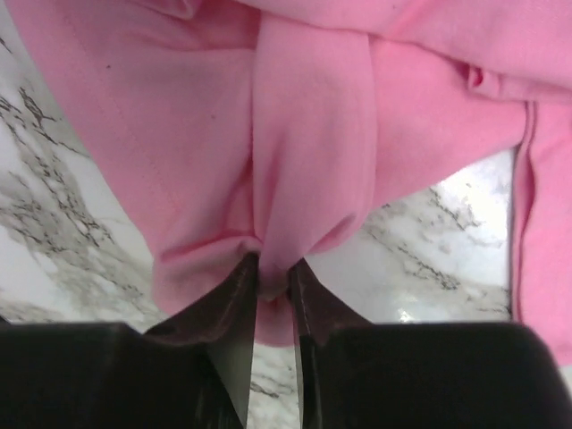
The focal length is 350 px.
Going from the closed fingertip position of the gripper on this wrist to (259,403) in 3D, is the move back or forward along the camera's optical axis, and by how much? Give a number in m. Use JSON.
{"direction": "forward", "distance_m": 0.027}

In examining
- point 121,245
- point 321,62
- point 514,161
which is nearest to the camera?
point 321,62

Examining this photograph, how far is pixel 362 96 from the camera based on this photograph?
0.114 metres

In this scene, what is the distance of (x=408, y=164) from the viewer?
0.125 m

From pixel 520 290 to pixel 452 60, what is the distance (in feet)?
0.318

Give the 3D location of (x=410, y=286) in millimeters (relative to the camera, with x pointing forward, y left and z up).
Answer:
(150, -52, -30)

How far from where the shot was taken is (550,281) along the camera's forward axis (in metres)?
0.142

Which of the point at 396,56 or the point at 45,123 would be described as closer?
the point at 396,56

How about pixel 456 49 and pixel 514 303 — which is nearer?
pixel 456 49

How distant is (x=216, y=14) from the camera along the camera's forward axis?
116 millimetres

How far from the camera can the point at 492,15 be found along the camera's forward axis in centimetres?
10.3

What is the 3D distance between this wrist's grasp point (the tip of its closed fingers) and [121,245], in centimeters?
7.0

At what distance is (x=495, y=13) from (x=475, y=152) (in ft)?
0.139

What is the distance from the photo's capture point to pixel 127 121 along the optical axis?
0.448 feet

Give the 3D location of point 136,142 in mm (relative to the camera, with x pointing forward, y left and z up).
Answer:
(138, 60, 29)

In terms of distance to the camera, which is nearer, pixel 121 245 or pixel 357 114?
pixel 357 114

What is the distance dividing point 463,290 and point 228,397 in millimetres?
117

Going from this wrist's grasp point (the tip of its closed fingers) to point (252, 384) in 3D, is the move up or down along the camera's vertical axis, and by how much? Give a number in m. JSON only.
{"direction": "down", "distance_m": 0.064}

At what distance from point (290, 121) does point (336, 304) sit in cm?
6.2

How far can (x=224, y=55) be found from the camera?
12.0 cm

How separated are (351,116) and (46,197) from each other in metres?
0.136

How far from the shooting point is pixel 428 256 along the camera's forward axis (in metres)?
0.145

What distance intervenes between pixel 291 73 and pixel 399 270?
9.0cm

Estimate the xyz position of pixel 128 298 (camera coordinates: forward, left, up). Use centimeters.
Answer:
(16.5, 7.6, -3.9)

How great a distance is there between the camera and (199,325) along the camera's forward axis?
76 mm

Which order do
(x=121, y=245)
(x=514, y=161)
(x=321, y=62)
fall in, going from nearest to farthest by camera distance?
(x=321, y=62) < (x=514, y=161) < (x=121, y=245)

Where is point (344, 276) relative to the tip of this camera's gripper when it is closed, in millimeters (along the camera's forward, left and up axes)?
(2, -30, -6)
